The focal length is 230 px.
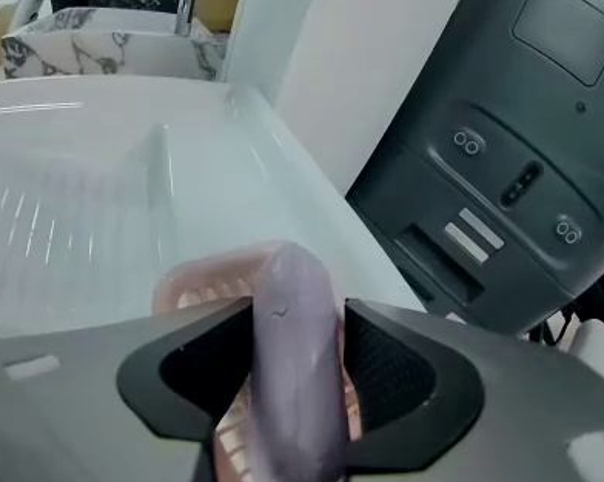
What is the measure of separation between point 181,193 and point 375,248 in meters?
0.14

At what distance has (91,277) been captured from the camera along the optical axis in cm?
12.3

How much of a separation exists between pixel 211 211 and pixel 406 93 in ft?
1.20

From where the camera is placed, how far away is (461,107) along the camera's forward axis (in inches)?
11.86

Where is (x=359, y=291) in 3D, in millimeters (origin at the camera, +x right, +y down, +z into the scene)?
(32, 29, 133)

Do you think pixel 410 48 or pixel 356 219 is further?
pixel 410 48

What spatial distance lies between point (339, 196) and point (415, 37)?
0.29 metres

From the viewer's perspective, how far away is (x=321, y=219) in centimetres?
15.3

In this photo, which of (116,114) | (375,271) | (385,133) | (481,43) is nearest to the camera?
(375,271)

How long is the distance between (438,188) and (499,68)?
23.3 centimetres

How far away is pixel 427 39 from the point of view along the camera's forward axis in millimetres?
238

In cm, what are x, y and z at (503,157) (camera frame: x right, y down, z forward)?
(32.8, -11.7, 29.2)

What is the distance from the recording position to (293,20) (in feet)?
0.57

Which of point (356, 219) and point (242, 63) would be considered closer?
point (356, 219)

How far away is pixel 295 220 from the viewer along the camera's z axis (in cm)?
15.6

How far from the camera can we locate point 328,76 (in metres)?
0.23

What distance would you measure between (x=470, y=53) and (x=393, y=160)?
0.24 m

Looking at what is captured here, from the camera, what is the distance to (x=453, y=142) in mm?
336

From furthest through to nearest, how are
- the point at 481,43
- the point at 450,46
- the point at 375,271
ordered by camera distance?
the point at 450,46, the point at 481,43, the point at 375,271

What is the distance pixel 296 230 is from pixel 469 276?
435 millimetres

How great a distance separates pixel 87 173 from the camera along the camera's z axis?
0.14 m

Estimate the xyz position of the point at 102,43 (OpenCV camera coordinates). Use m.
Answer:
(-0.378, -0.341, 0.247)

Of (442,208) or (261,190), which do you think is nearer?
(261,190)
